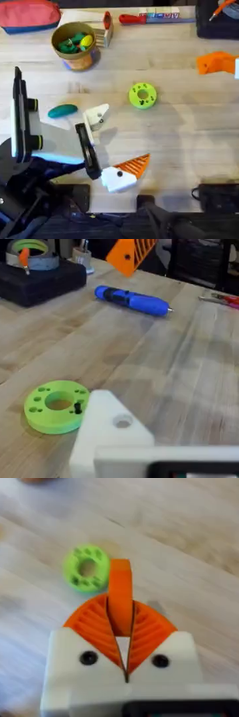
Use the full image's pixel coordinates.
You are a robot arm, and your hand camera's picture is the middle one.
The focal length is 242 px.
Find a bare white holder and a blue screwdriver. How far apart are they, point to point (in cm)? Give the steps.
Bare white holder: pixel (109, 431), depth ≈ 10.4 cm
Blue screwdriver: pixel (132, 300), depth ≈ 63.3 cm
Difference in the image plane ≈ 19.3 cm
Depth difference = 63.3 - 10.4 = 52.9 cm
Straight-line distance = √(difference in the image plane² + depth difference²) = √(19.3² + 52.9²) = 56.3 cm
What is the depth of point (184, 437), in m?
0.348
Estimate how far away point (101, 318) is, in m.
0.592
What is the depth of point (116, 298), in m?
0.649
